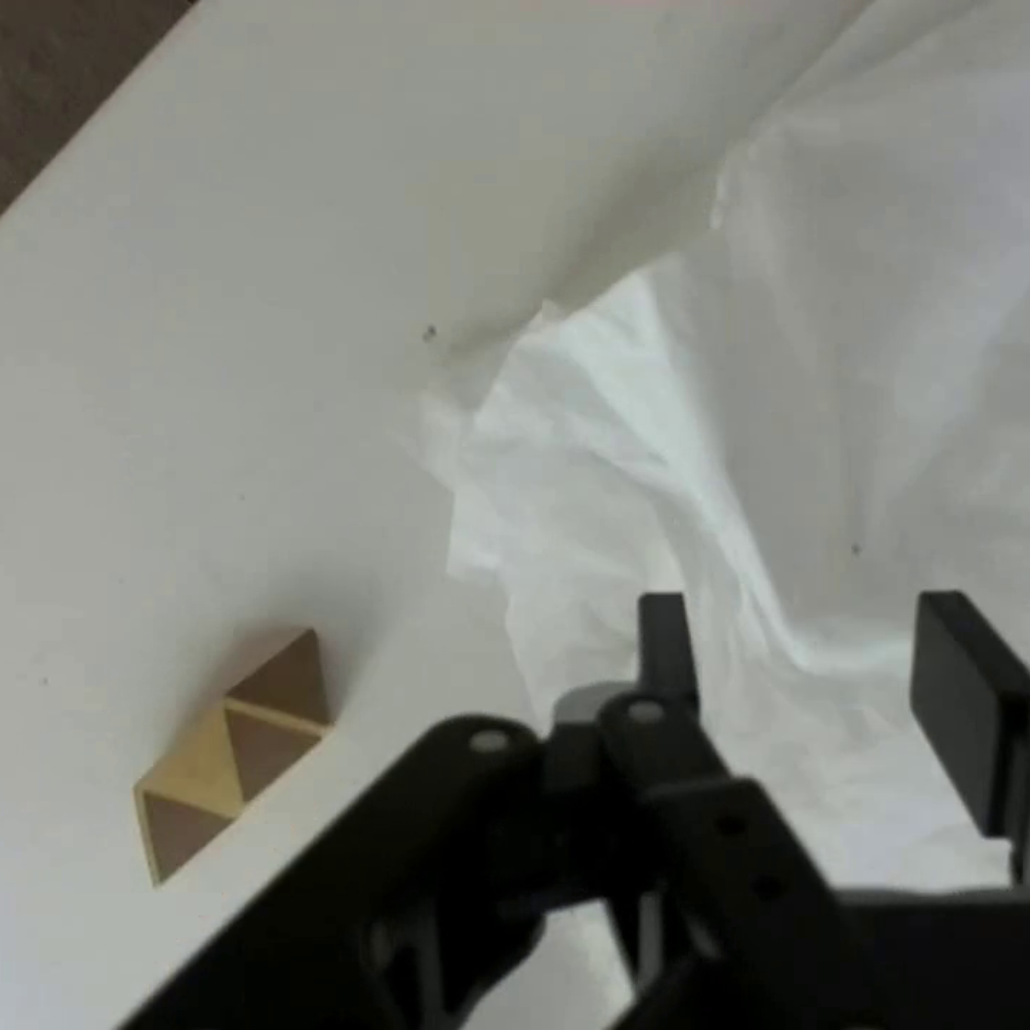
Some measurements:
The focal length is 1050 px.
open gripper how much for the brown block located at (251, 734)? roughly 2.1 cm
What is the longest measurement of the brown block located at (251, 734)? roughly 5.4 cm
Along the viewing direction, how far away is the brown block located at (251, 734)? roughly 22.5 cm
